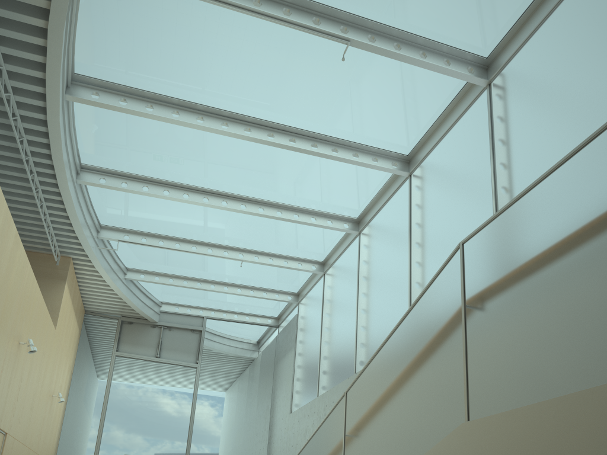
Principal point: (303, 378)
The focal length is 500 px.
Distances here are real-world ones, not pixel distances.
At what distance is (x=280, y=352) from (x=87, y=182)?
20.7ft

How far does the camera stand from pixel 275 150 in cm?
700

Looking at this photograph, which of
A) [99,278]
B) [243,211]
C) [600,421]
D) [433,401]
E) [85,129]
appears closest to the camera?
[600,421]

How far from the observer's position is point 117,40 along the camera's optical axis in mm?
5307

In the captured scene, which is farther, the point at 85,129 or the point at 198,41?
the point at 85,129

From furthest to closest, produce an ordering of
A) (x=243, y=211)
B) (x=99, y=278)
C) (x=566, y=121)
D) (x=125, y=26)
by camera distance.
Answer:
(x=99, y=278)
(x=243, y=211)
(x=125, y=26)
(x=566, y=121)

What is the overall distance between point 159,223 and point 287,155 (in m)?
2.94

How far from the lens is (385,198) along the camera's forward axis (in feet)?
25.6

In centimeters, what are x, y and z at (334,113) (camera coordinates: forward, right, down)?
(631, 39, -332)

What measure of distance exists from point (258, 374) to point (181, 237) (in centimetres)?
447

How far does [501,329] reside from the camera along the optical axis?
234 centimetres

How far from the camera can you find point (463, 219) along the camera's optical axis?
5661 mm

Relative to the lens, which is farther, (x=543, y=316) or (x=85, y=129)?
(x=85, y=129)

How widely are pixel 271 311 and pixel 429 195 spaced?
6952 millimetres

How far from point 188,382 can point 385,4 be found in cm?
902

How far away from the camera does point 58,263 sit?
29.7 ft

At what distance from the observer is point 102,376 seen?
38.3 feet

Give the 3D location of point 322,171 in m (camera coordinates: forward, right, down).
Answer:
(7.43, 0.28, -3.05)

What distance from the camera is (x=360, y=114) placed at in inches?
249

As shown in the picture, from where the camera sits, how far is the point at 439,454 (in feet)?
8.63

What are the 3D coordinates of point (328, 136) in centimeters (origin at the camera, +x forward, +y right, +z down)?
(670, 33, -322)

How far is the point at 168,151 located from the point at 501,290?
20.0 ft

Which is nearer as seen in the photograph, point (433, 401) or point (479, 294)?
point (479, 294)
